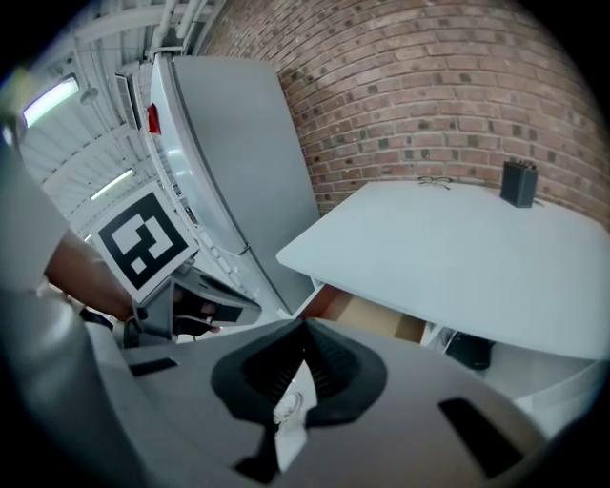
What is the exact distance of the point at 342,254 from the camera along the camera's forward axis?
0.843 ft

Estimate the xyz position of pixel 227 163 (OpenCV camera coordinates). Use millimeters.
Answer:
(-276, -282, 420)

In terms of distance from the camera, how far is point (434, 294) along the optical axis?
14.0cm

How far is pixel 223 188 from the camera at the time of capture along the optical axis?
0.430m

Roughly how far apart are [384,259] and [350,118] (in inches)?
25.50

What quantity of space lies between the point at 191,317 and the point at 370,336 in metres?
0.147

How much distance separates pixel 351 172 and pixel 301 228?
0.388 m

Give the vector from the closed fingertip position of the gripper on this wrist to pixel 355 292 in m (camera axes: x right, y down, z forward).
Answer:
(0.075, 0.014, 0.085)

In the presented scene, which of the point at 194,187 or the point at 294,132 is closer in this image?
the point at 194,187

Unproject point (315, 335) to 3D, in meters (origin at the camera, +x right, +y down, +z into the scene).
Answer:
(0.006, 0.061, 0.086)

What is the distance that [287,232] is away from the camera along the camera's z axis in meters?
0.693

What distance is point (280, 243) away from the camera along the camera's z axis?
2.201ft

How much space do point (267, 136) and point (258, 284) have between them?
0.656 m

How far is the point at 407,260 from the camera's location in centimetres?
19.7

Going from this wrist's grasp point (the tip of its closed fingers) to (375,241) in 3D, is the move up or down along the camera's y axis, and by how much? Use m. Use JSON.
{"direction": "up", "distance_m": 0.059}

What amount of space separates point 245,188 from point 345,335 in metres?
0.554

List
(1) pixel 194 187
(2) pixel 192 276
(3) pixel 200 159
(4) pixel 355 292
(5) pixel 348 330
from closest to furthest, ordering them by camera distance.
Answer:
1. (5) pixel 348 330
2. (2) pixel 192 276
3. (4) pixel 355 292
4. (3) pixel 200 159
5. (1) pixel 194 187

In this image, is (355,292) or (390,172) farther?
(390,172)

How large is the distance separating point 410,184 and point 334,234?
17.31 inches

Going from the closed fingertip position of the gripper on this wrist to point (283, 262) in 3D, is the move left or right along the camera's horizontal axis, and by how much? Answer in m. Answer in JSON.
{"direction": "left", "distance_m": 0.043}

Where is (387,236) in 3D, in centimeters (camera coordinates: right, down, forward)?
(15.7, -1.6, 26.0)

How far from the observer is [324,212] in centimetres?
92.2

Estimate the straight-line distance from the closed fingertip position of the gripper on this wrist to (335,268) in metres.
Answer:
0.139

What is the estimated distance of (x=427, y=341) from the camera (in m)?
0.233

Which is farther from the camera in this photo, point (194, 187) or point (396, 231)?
point (194, 187)

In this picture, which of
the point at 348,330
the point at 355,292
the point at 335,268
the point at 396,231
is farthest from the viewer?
the point at 396,231

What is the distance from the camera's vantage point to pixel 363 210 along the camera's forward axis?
0.389 meters
